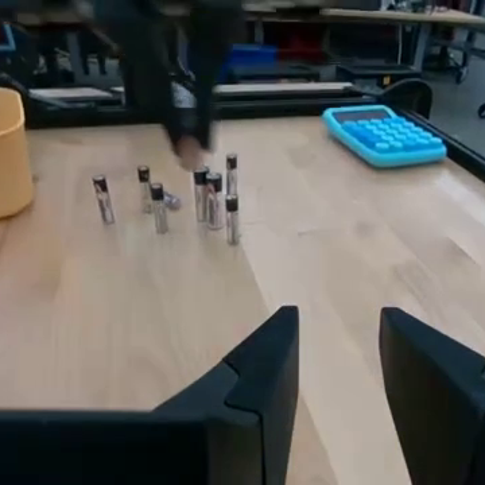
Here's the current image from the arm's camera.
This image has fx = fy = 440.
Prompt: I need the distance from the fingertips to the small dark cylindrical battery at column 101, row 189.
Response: About 0.317 m

